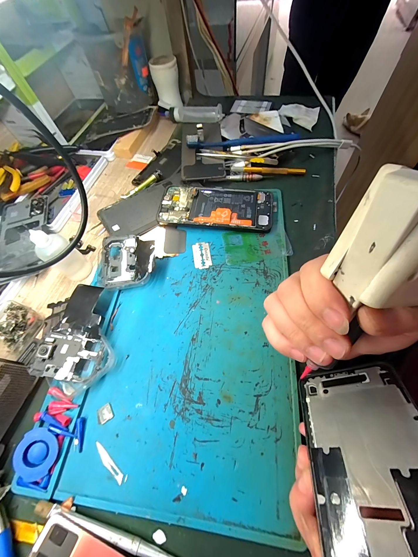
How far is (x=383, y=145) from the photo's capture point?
76.8 centimetres

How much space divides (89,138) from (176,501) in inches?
23.13

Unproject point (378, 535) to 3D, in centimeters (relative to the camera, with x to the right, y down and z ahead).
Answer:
(8.7, 13.2, 11.1)

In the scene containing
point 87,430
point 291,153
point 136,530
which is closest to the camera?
point 136,530

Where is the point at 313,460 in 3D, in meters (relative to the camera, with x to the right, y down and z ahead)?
(0.073, 0.127, 0.151)

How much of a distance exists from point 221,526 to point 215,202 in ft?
1.10

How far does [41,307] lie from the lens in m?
0.28

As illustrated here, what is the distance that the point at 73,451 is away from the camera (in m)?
0.20

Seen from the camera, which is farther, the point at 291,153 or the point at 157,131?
the point at 157,131

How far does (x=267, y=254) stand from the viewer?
0.917 feet

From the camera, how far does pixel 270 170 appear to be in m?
0.34

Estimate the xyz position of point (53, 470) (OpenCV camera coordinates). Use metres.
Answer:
(-0.137, 0.169, 0.190)

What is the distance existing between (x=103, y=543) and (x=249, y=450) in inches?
5.08

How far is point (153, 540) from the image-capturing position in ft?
0.55

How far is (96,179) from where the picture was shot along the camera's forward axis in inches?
15.62

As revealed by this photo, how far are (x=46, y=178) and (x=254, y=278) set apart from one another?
394 mm

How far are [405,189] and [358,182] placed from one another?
1058 mm

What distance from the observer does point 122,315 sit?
260mm

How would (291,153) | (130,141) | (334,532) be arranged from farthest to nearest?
(130,141) → (291,153) → (334,532)

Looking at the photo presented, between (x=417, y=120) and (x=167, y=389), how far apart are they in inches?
39.02

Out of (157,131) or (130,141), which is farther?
(157,131)

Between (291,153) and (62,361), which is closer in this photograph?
(62,361)

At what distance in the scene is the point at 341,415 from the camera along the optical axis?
0.541ft
